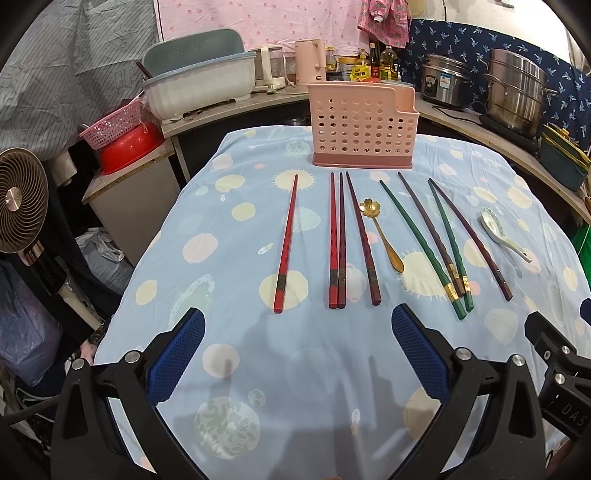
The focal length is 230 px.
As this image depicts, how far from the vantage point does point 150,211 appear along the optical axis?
2.209 ft

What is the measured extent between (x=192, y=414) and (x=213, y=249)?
7.12 inches

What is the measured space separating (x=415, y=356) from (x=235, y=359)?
0.136 meters

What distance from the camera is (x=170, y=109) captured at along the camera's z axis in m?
0.570

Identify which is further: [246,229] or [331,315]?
[246,229]

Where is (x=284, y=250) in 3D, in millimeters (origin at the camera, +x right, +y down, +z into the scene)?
(-12, 11, 247)

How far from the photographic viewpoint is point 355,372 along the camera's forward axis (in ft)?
0.489

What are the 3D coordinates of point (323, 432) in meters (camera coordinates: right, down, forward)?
(0.019, 0.134, 0.117)

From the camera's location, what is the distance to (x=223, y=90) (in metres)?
0.635

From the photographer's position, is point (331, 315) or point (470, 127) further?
point (470, 127)

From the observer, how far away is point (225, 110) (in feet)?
1.974

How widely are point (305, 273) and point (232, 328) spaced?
0.089 metres

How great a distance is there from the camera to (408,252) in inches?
9.09

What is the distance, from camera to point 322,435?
0.378ft

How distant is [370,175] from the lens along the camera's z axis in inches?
13.89

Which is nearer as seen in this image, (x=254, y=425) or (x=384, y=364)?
(x=254, y=425)

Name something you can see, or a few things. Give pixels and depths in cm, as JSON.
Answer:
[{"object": "single red chopstick", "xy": [286, 242], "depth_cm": 25.5}, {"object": "dark red chopstick", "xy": [363, 239], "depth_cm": 25.0}, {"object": "blue spotted tablecloth", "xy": [229, 296], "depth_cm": 20.8}, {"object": "gold spoon", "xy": [381, 233], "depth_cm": 25.7}, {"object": "pink perforated holder", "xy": [361, 125], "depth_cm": 32.5}]

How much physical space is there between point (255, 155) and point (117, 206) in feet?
1.756
